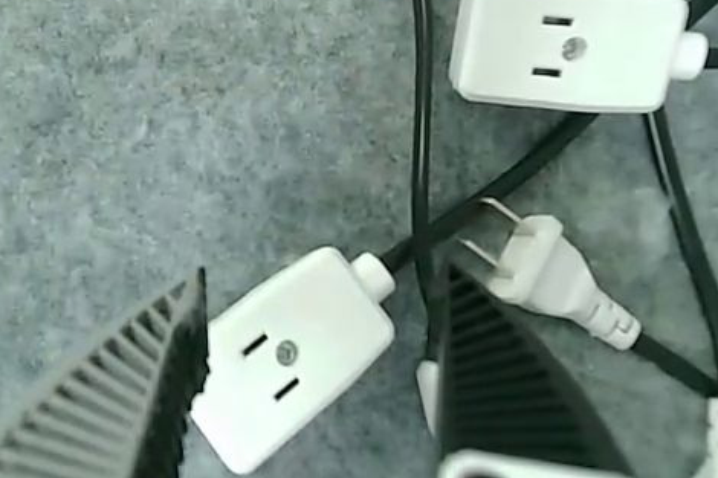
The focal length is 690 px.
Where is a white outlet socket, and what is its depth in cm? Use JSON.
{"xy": [309, 329], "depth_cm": 15.5}
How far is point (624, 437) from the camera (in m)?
0.173
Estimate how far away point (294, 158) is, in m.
0.179
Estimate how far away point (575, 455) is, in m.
0.082
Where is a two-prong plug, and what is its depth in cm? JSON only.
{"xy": [541, 275], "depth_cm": 16.7}
